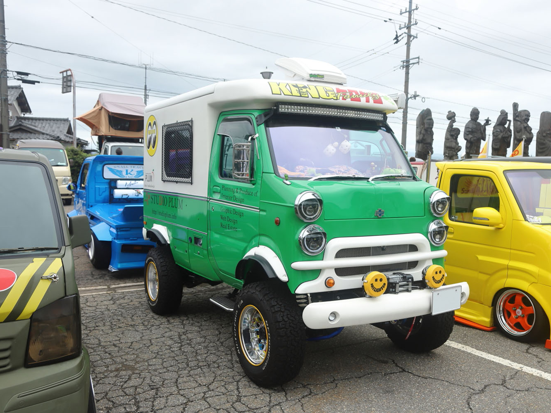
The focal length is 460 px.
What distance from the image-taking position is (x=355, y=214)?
3.70m

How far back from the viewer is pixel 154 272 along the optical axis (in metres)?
5.86

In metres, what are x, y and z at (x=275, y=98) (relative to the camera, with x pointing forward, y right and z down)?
(4.00, 0.00, -0.95)

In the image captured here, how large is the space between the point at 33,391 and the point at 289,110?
2881 millimetres

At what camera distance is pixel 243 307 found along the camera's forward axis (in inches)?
157

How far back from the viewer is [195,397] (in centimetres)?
368

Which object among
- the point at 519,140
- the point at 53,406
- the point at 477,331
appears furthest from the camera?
the point at 519,140

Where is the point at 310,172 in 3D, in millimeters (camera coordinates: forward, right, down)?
(3965, 300, -299)

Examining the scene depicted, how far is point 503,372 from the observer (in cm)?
414

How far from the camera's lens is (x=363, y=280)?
3656 mm

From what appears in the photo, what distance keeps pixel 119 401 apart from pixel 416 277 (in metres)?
2.63

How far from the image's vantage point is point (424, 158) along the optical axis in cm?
2156

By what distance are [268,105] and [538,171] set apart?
346 centimetres

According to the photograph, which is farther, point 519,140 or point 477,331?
point 519,140

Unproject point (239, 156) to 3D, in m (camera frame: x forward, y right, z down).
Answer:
(4.12, -0.32, -0.45)

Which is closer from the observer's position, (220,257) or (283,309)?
(283,309)

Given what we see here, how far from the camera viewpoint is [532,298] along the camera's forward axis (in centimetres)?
470

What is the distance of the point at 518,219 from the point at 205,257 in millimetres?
3359

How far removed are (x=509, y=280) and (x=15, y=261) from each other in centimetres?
463

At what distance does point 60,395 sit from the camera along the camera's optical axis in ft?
7.50

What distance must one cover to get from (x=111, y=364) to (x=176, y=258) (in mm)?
1584

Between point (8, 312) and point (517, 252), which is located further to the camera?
point (517, 252)

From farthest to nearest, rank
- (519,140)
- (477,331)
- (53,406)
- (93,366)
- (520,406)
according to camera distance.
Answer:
1. (519,140)
2. (477,331)
3. (93,366)
4. (520,406)
5. (53,406)
